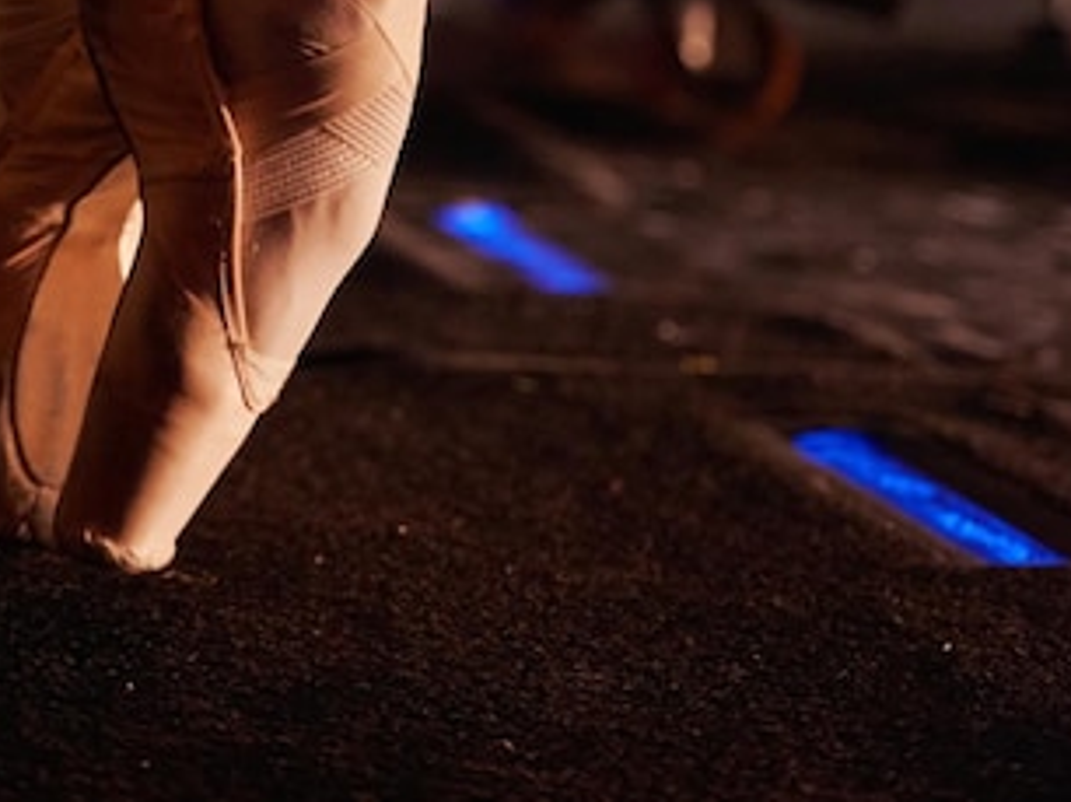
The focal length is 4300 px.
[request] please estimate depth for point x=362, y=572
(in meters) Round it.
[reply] roughly 1.4 m
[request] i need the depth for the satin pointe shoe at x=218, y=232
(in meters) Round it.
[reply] roughly 1.3 m
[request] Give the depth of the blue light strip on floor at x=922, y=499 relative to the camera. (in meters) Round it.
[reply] roughly 1.5 m
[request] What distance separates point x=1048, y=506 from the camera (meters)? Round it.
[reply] roughly 1.5 m
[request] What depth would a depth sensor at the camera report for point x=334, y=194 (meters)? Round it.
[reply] roughly 1.3 m
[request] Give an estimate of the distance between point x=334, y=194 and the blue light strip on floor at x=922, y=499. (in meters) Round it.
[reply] roughly 0.3 m
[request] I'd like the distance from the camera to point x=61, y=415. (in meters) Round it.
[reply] roughly 1.4 m
